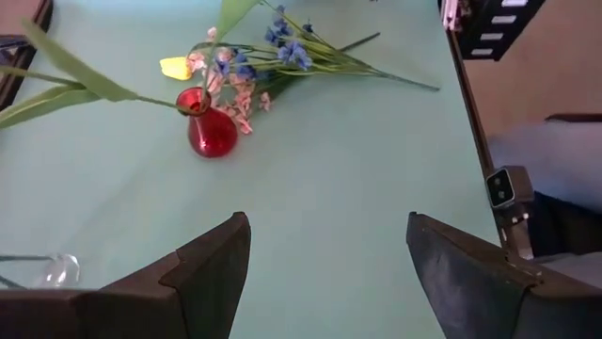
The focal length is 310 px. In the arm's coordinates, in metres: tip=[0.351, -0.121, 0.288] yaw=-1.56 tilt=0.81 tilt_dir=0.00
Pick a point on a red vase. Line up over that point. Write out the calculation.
Red vase: at (211, 132)
Spot straight below the gripper: (311, 294)
Gap right in the picture ≈ -0.132 m
Gap up in the picture ≈ 0.195 m
Picture right, in the arm's axes = (cos(yaw), sin(yaw)) = (cos(-1.56), sin(-1.56)) = (0.011, -1.000)
Picture up, in the arm's axes = (-sin(yaw), cos(yaw)) = (1.000, 0.011)
Move = gap right × picture right + gap up × picture up = -0.132 × (0.011, -1.000) + 0.195 × (1.000, 0.011) = (0.194, 0.134) m
Target = tip + move = (0.351, -0.121) + (0.194, 0.134) = (0.545, 0.013) m
Distance to move = √(0.194² + 0.134²) = 0.236 m
Lined up already (within 0.02 m)? 0.236 ≥ 0.02, so no
